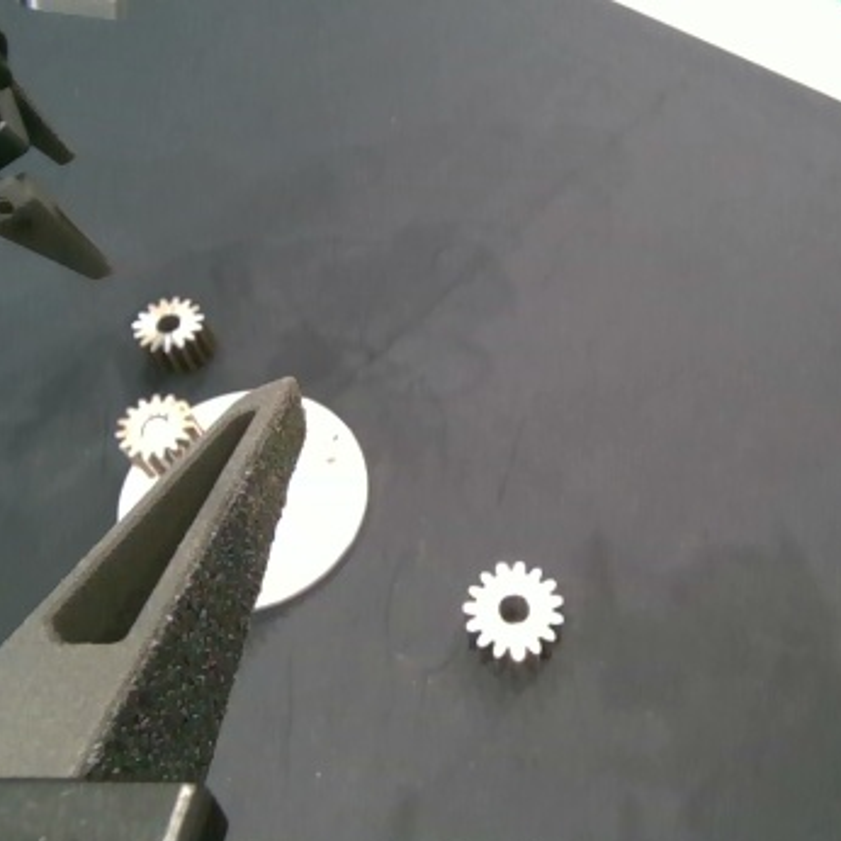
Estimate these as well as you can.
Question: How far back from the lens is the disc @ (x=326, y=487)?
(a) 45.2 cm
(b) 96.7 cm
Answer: a

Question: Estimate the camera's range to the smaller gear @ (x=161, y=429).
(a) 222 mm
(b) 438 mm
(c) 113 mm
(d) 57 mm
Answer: b

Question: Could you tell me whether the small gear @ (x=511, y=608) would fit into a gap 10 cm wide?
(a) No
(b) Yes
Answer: b

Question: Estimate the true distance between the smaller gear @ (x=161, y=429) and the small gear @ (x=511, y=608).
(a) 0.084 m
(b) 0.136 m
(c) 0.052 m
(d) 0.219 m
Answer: d

